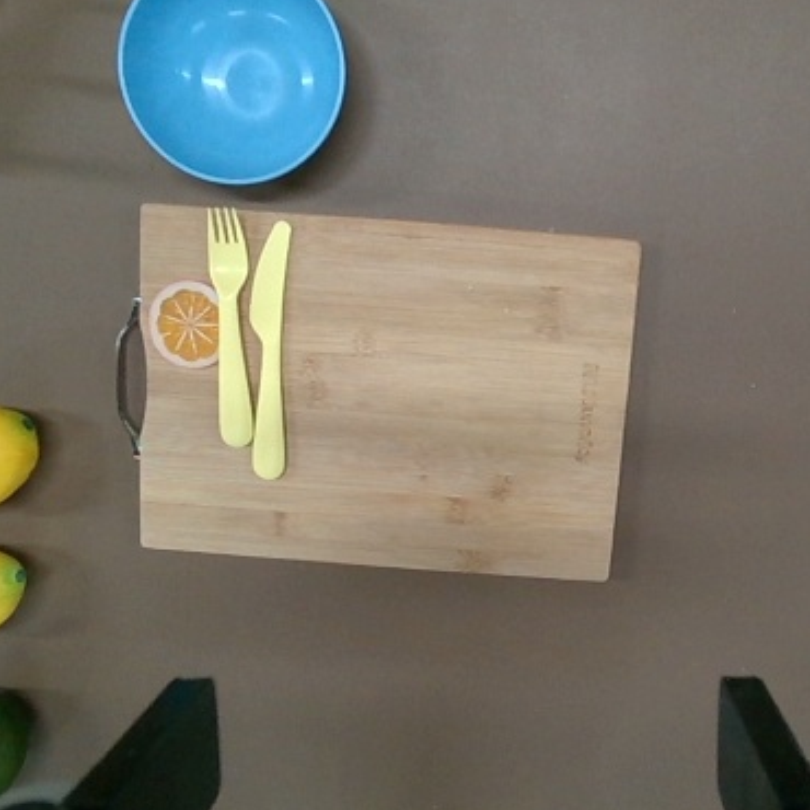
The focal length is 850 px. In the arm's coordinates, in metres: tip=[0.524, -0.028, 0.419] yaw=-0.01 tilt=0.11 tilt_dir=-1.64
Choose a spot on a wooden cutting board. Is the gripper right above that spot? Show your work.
Wooden cutting board: pixel (456, 355)
Where the gripper would land: (511, 346)
Gap right in the image ≈ -0.037 m
Gap up in the image ≈ -0.005 m
Image right, in the arm's axes = (cos(yaw), sin(yaw)) = (cos(-0.01), sin(-0.01)) = (1.000, -0.010)
Image up, in the arm's axes = (-sin(yaw), cos(yaw)) = (0.010, 1.000)
Move = gap right · image right + gap up · image up = -0.037 · (1.000, -0.010) + (-0.005) · (0.010, 1.000) = (-0.037, -0.005) m
Target = tip + move = (0.524, -0.028) + (-0.037, -0.005) = (0.487, -0.033) m
Length of the move = √((-0.037)² + (-0.005)²) = 0.037 m
Lined up (within 0.02 m)? 0.037 ≥ 0.02, so no
